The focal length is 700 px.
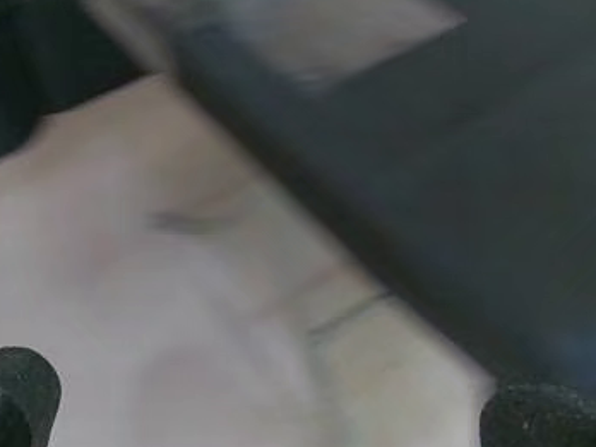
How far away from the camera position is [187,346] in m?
0.91

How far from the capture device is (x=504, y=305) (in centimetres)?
18.5

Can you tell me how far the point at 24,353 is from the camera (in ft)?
0.30

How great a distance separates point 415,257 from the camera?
19.5 centimetres

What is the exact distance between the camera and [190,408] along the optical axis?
2.816 feet

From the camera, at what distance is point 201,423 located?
847 mm

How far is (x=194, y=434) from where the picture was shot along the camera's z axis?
839mm

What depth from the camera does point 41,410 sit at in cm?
8.7

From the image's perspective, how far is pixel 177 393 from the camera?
87.0 cm
